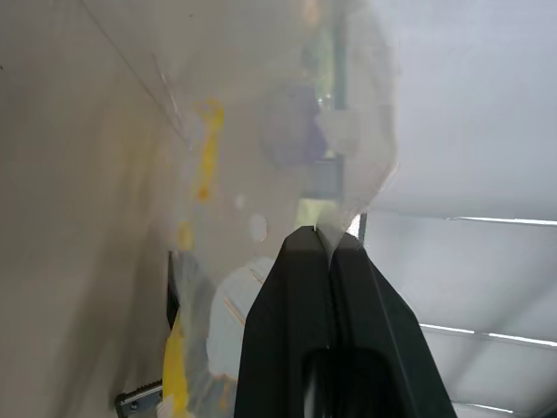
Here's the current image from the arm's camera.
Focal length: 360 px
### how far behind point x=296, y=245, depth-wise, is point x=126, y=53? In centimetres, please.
11.7 cm

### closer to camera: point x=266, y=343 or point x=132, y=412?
point x=266, y=343

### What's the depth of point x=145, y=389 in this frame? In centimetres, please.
19.8 cm

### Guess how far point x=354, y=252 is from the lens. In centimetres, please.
7.5 cm

